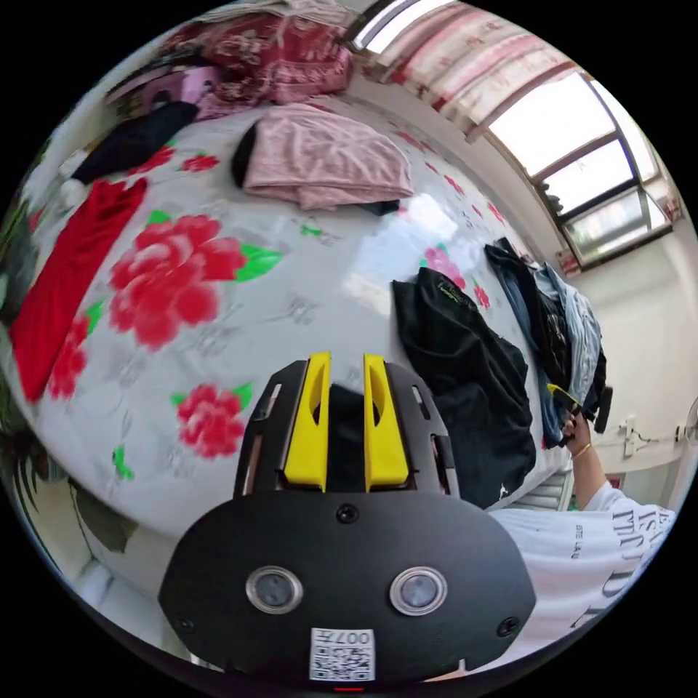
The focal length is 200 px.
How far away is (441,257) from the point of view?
0.46 metres

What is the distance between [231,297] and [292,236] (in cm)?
14.0

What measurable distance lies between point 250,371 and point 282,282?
0.415ft

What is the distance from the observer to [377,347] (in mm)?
307

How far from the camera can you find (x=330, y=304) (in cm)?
28.7

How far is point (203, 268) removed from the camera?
0.21m

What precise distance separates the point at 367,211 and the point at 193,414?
18.58 inches

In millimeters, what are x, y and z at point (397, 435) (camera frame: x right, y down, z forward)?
(17, 32, 74)

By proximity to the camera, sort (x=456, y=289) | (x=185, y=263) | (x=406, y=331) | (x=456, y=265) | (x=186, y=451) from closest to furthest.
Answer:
(x=186, y=451) < (x=185, y=263) < (x=406, y=331) < (x=456, y=289) < (x=456, y=265)

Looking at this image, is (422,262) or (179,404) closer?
(179,404)

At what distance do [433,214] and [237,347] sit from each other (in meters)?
0.66

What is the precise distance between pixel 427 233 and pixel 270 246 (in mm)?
409

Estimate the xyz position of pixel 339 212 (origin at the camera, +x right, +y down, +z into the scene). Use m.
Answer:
(-0.025, -0.272, 0.342)

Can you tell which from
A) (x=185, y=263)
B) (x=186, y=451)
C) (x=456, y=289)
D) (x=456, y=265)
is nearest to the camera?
(x=186, y=451)

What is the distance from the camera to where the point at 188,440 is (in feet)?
0.55

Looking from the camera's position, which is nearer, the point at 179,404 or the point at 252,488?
the point at 252,488

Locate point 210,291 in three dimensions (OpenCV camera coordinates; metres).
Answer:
(-0.178, -0.078, 0.214)

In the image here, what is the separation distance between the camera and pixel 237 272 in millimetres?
234

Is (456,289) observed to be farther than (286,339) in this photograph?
Yes

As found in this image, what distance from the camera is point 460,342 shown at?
0.32 meters

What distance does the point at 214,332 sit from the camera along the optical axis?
20.9 cm

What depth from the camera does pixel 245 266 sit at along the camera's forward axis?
241 millimetres

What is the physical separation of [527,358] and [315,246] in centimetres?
80.4
